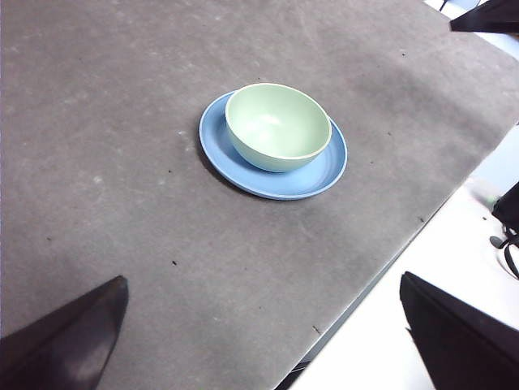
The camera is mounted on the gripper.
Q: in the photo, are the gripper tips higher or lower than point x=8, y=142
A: In the photo, the gripper tips appear lower than point x=8, y=142.
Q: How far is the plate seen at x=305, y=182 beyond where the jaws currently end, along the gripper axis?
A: About 350 millimeters, forward only.
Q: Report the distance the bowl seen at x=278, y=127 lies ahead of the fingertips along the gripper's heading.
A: Estimated 427 millimeters.
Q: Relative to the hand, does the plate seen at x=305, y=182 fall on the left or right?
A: That's right.
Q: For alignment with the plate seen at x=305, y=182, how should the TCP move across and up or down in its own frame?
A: Move 51 millimeters to the right and 81 millimeters down.
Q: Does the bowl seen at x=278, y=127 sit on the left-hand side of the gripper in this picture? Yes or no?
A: No
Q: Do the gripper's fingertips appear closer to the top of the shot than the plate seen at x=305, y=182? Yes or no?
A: No.
